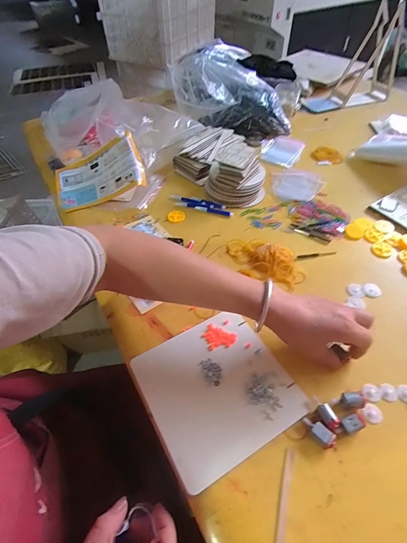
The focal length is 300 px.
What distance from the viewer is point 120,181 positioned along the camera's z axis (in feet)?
2.15

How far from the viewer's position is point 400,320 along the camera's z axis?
46.9 cm

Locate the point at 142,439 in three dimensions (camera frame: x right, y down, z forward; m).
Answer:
(-0.103, 0.280, 0.491)

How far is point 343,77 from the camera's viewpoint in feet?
3.45

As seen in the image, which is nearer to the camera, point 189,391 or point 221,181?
point 189,391

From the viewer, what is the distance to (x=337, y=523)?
30.6cm

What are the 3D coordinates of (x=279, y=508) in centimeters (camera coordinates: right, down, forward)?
(7.9, 24.9, 31.1)

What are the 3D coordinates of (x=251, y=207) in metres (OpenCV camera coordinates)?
(0.105, -0.140, 0.650)

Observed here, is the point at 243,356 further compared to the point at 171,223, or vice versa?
the point at 171,223

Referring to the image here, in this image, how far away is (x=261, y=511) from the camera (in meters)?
0.31

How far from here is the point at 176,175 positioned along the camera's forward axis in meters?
0.75

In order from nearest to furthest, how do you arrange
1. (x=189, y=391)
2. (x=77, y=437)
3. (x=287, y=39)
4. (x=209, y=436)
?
(x=209, y=436)
(x=189, y=391)
(x=77, y=437)
(x=287, y=39)

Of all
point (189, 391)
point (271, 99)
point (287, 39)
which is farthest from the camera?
point (287, 39)

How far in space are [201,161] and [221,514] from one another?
655mm

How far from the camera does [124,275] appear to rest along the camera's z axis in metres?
0.34

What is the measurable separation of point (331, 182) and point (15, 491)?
30.51 inches

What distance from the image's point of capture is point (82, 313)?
0.96 meters

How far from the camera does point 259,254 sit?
21.27 inches

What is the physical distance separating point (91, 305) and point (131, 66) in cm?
155.1

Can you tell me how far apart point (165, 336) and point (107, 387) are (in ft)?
0.52

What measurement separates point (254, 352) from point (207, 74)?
0.72m

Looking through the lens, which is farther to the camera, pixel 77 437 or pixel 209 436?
pixel 77 437

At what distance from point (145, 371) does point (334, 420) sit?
0.24 meters
